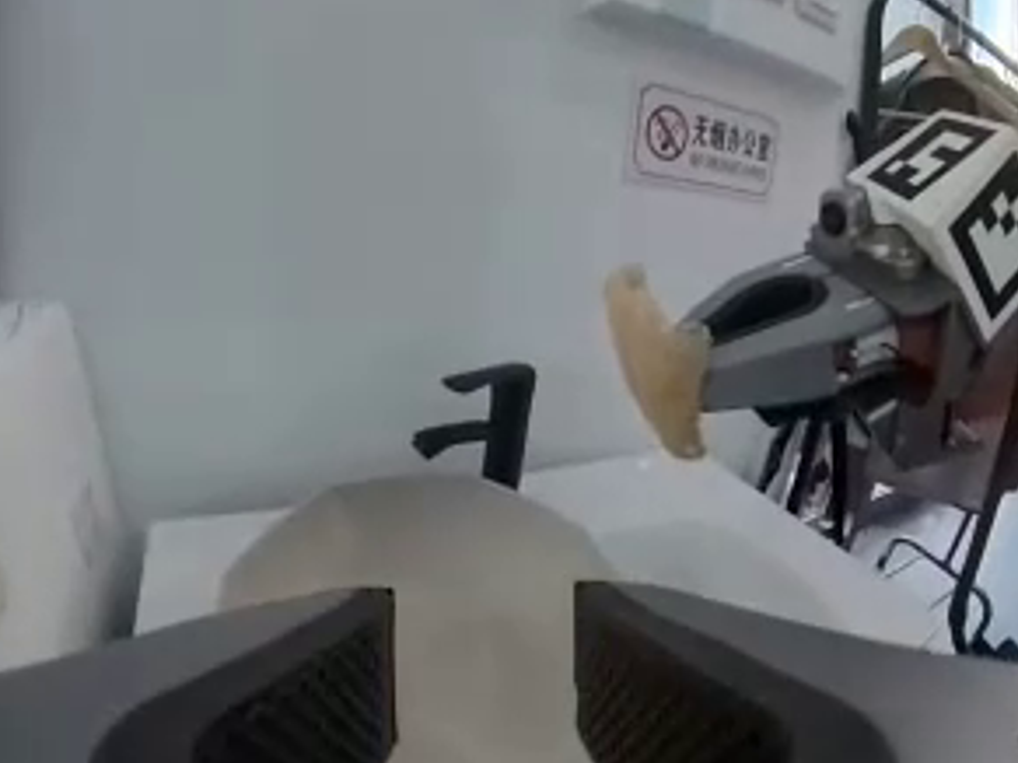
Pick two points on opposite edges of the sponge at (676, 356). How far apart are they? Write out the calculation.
True size: about 3.9 cm
Edge pixels: (623, 377), (708, 344)
Apparent size = sqrt((708 - 623)^2 + (377 - 344)^2) = 91 px
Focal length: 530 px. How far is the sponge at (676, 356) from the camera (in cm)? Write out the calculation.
Distance from the camera = focal length * true size / apparent size = 530 * 3.9 / 91 = 22.7 cm
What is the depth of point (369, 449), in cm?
57.1
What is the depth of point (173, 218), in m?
0.437
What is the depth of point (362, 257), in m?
0.517
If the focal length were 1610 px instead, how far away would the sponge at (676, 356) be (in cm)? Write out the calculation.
Distance from the camera = focal length * true size / apparent size = 1610 * 3.9 / 91 = 69.0 cm
